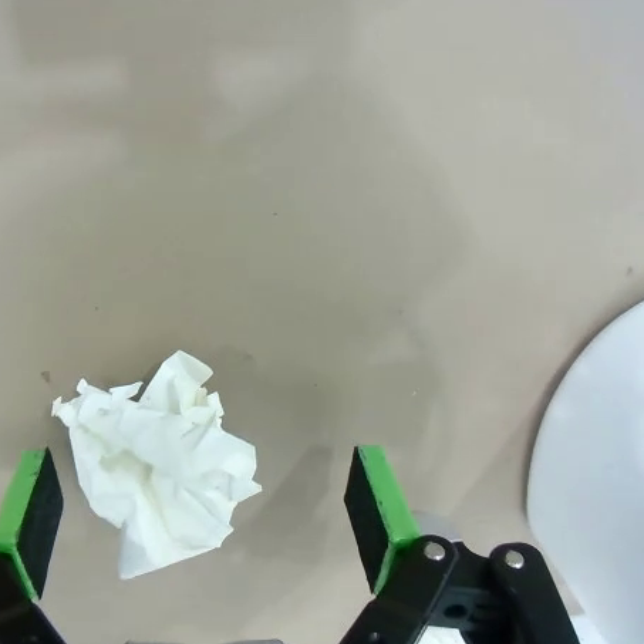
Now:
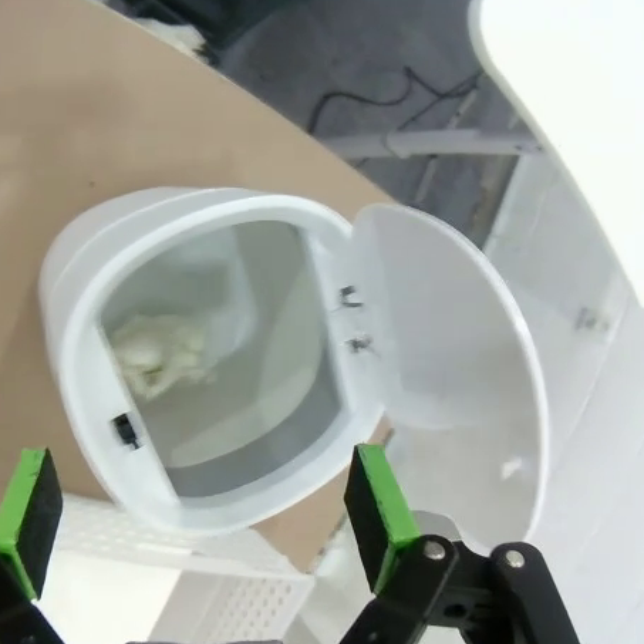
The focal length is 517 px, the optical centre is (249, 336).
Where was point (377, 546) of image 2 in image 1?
on the gripper
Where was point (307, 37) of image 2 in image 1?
out of view
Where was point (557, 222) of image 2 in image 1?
out of view
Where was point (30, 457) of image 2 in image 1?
on the gripper
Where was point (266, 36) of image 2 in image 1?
out of view
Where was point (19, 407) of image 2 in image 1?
hidden
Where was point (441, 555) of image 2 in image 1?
on the gripper
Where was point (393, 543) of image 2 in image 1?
on the gripper
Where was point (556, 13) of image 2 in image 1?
out of view
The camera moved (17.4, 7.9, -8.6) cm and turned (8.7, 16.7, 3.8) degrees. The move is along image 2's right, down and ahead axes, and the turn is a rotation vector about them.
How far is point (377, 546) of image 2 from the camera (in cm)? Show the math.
In image 1: it moves with the camera, so can't triangulate
Depth by eye ≈ 10.6 cm
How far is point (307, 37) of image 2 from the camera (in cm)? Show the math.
In image 1: out of view, so can't triangulate
Depth by eye ≈ 119.1 cm
